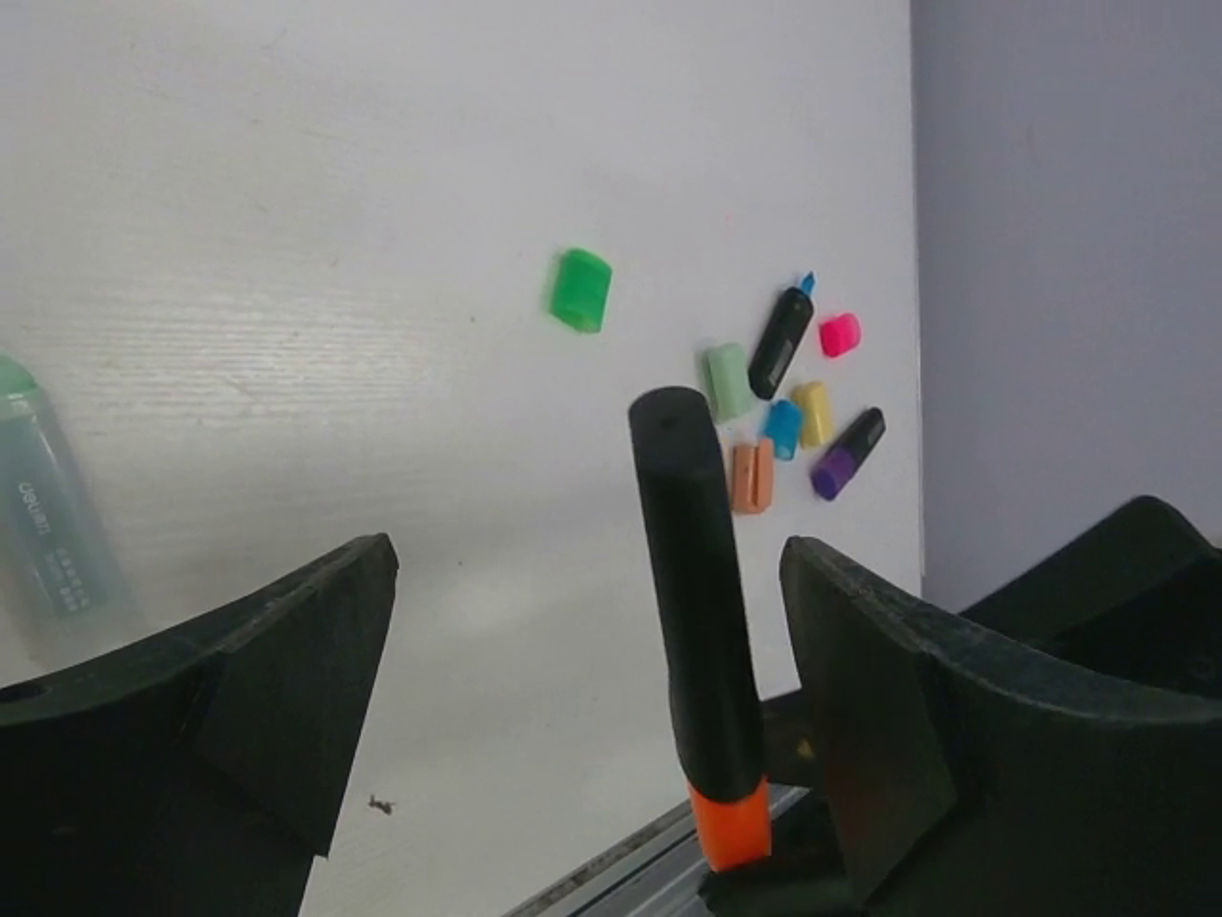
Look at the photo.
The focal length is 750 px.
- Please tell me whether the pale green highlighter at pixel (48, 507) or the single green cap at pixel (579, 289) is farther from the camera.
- The single green cap, I'd say.
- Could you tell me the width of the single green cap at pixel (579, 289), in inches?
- About 1.0 inches.
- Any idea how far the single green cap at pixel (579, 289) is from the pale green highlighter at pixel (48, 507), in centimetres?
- I get 21.2 centimetres.
